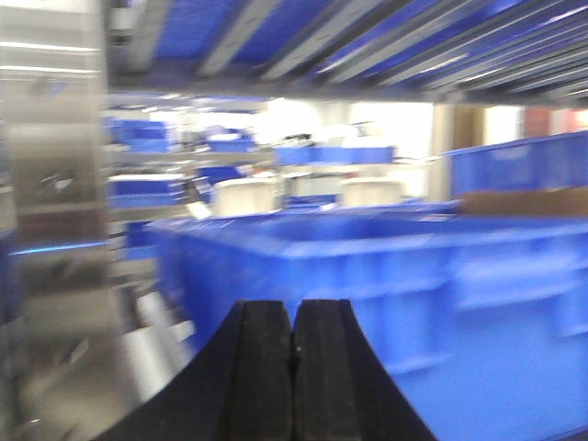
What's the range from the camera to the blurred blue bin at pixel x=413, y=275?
About 0.286 m.
